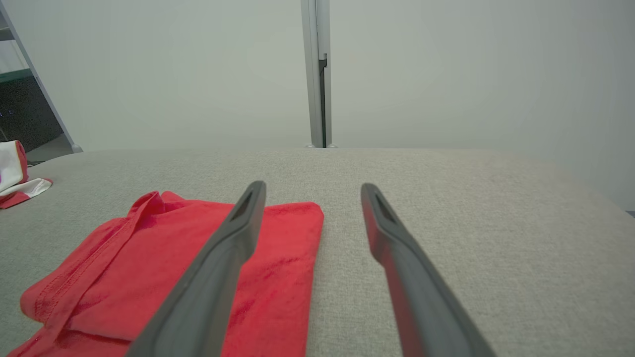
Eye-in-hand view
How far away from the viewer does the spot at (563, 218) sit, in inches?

10.1 in

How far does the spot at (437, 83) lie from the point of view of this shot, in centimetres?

61.8 cm

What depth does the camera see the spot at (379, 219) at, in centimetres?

8.4 cm

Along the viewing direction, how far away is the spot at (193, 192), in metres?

0.334 m

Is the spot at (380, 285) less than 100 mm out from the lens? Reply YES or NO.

NO

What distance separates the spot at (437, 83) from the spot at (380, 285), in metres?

0.591 m

